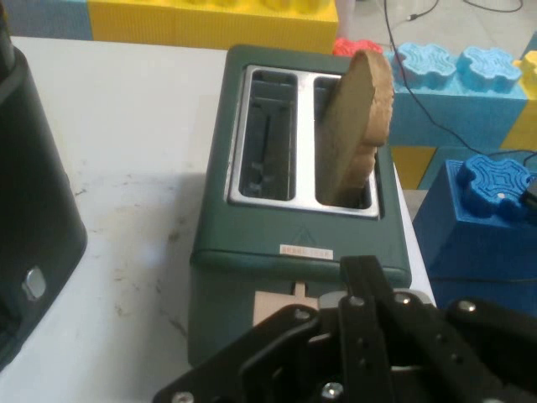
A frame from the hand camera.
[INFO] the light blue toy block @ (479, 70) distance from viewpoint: 43.6 inches
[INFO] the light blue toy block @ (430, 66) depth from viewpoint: 43.3 inches
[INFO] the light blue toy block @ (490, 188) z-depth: 34.5 inches
